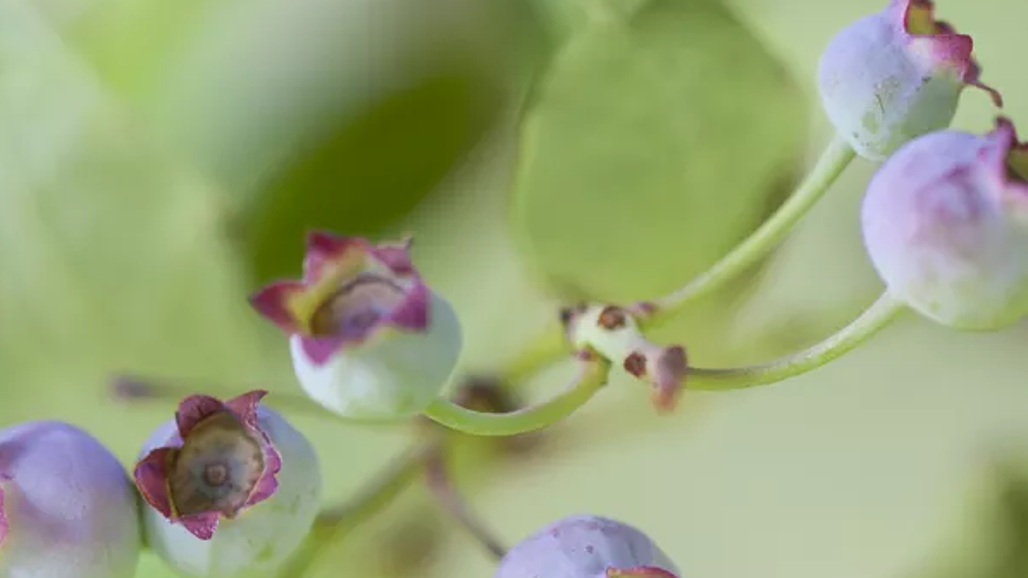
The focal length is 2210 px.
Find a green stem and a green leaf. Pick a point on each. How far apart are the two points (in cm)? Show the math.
Green stem: at (803, 356), depth ≈ 10.1 cm
Green leaf: at (653, 148), depth ≈ 13.5 cm
Gap across the image ≈ 1.5 cm
Depth gap = 13.5 - 10.1 = 3.4 cm
Straight-line distance = sqrt(gap across the image^2 + depth gap^2) = sqrt(1.5^2 + 3.4^2) = 3.7 cm
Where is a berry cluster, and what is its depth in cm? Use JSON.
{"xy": [271, 498], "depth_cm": 10.3}
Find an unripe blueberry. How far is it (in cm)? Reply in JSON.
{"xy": [28, 525], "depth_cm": 10.3}
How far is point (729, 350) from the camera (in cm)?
14.0
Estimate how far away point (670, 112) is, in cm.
13.4
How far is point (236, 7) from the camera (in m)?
0.176
